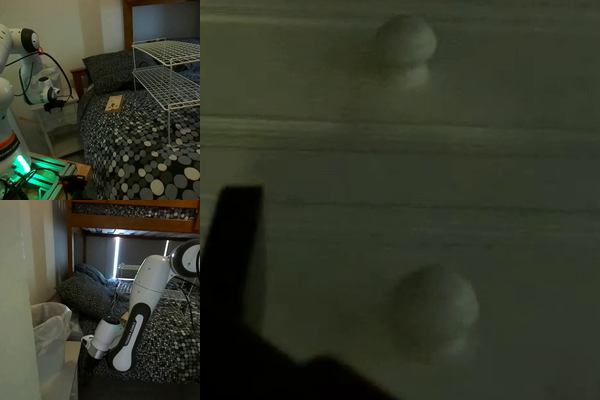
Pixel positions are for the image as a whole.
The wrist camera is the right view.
(1) Depth to the round pale knob located at <436, 308>, please. (Unit: m) Roughly is fine. Reply in plain English.
Solution: It's about 0.22 metres away.
(2) Estimate, in the real 3D scene, the distance from the point at <305, 40> to the round pale knob located at <436, 308>. (Unit: m) Roughly is fine. Reply in plain English.
Solution: Estimated: 0.12 metres.
(3) Say whether the point at <272, 45> is located less than 0.75 metres from the camera that shot this.
Solution: yes
(4) What's the range from the camera to the point at <348, 335> (m)? Roughly is fine. Reply in plain English.
Solution: The camera is 0.23 metres from the point at <348, 335>.
(5) Compute the norm of the vector from the point at <461, 285> to the point at <272, 45>. (Unit: m) Roughly is fine. Reply in plain English.
Solution: My estimate is 0.12 metres.
(6) How far is the point at <281, 44> from me, looking through this camera (m)? Roughly is fine. Reply in plain English.
Solution: 0.30 metres from the camera.
